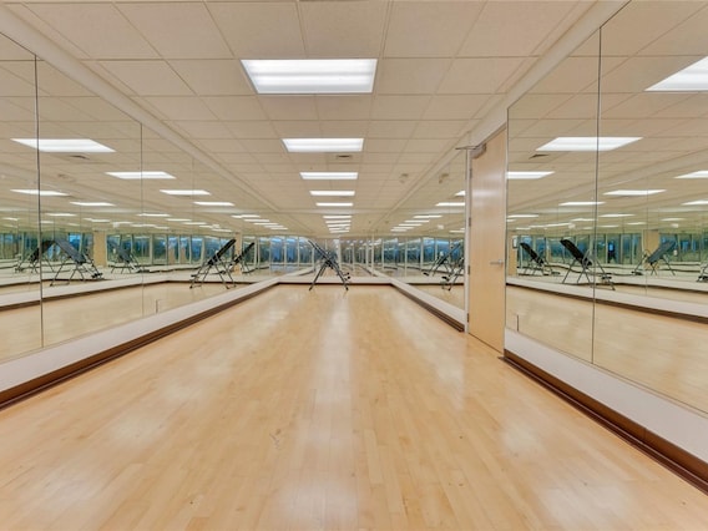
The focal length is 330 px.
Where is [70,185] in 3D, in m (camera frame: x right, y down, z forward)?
(-4.77, -1.35, 5.27)

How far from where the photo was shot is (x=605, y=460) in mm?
1819

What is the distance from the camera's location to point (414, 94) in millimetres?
3411

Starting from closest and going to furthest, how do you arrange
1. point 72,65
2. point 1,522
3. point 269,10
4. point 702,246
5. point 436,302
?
point 1,522 < point 269,10 < point 72,65 < point 702,246 < point 436,302

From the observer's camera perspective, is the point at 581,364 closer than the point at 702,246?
Yes

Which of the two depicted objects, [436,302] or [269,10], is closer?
[269,10]

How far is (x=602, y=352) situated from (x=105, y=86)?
5.31 metres

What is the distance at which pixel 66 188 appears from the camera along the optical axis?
5.18 m

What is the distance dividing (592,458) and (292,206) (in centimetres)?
961

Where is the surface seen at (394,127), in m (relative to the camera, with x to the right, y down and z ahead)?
(0.51, -1.79, 4.28)

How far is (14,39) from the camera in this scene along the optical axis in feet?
7.89

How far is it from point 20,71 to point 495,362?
17.2ft

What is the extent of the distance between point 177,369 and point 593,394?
3447mm

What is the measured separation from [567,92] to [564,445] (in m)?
3.11

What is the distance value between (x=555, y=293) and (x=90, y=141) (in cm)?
715

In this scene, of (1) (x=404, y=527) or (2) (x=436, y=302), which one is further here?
(2) (x=436, y=302)

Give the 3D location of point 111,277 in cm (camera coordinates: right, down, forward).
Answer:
(-483, 24, 628)

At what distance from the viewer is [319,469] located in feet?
5.43

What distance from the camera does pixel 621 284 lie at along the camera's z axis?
4302 mm

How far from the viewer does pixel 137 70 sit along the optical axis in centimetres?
293

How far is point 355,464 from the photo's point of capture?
1.71m

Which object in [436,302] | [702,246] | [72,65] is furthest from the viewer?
[436,302]

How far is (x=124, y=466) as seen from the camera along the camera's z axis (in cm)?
162
